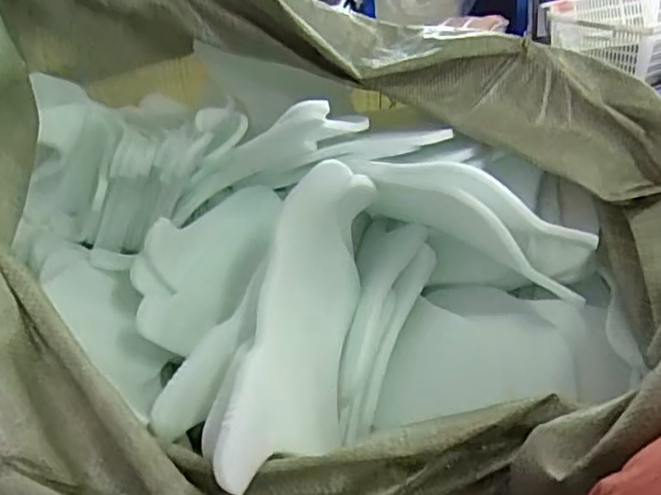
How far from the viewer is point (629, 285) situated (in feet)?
1.68

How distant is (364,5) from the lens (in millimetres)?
2399

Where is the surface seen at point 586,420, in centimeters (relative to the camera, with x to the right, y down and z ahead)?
(15.3, 10.3, 37.1)

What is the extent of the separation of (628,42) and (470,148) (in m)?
1.58

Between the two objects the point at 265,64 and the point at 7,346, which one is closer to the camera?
the point at 7,346

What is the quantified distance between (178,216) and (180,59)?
191 mm

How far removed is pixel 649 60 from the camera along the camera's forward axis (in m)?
1.87

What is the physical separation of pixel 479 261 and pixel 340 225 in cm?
13.4

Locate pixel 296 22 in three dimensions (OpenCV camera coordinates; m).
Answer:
(-0.031, -0.206, 0.568)

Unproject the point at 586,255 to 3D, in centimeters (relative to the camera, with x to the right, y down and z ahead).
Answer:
(21.8, 0.7, 52.2)

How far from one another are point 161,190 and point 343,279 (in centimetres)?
18.8

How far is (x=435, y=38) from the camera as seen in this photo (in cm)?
59.1

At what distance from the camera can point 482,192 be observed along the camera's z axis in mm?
466

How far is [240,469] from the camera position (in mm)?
368

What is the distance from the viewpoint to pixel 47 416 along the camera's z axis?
385mm

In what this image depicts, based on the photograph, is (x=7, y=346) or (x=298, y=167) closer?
(x=7, y=346)

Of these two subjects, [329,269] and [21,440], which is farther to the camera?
[329,269]

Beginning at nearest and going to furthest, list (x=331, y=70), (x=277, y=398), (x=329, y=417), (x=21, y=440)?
1. (x=21, y=440)
2. (x=277, y=398)
3. (x=329, y=417)
4. (x=331, y=70)

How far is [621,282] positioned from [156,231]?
0.39m

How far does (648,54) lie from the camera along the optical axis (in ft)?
6.06

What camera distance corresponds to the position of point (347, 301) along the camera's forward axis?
21.28 inches

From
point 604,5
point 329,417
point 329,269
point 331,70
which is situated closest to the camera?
point 329,417

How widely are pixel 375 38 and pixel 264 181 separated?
0.18 metres
